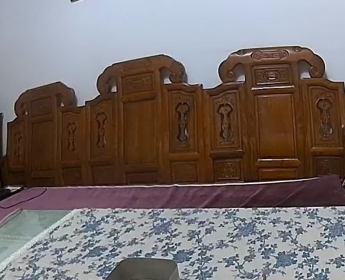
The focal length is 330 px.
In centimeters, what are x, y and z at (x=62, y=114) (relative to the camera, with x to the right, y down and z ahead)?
(-68.2, -17.1, 195.3)

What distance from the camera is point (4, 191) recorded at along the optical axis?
6.235 feet

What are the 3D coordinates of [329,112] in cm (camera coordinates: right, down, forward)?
(73.1, -15.0, 142.5)

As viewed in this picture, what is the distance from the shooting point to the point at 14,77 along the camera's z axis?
2116mm

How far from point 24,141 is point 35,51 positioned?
60.4 centimetres

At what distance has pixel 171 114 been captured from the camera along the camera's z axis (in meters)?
1.701

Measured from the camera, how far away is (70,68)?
76.69 inches

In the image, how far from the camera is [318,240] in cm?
66.8

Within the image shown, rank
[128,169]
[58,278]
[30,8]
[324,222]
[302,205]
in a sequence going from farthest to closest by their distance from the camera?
[30,8]
[128,169]
[302,205]
[324,222]
[58,278]

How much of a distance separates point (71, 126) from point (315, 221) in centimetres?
154.6

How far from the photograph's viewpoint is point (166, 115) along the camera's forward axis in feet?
5.608

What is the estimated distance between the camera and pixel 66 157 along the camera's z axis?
1.921 metres

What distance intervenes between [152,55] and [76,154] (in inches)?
28.39

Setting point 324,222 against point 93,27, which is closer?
point 324,222

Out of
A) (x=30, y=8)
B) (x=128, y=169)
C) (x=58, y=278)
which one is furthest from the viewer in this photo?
(x=30, y=8)

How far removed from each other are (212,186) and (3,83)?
1.706 m

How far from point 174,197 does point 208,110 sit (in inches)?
19.03

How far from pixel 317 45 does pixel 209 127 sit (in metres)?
0.687

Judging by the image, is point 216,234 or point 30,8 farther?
point 30,8

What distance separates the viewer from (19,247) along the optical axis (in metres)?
0.854

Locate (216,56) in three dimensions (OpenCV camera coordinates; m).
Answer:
(0.217, -0.433, 1.641)

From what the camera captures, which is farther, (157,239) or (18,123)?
(18,123)

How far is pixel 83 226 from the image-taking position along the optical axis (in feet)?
3.109
